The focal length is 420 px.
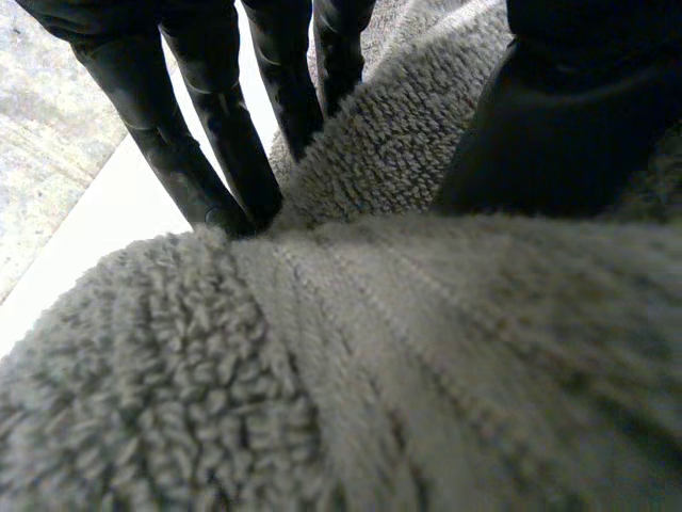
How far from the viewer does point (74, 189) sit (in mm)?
530

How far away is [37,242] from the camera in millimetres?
508

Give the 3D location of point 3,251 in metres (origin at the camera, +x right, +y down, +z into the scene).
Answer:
(-0.396, -0.010, 0.486)

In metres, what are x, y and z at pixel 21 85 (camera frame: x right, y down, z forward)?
(-0.375, -0.204, 0.486)

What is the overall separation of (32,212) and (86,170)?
8.2 centimetres

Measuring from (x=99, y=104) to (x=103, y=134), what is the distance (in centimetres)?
3.9

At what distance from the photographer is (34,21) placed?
49.1 cm

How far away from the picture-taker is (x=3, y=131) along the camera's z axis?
18.81 inches

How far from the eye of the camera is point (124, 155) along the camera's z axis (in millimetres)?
510

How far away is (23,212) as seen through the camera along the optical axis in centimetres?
49.6

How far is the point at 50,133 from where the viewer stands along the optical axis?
1.670 ft

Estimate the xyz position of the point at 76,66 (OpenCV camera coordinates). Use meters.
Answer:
(-0.335, -0.243, 0.522)

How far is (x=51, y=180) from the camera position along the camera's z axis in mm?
513

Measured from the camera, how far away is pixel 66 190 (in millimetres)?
525
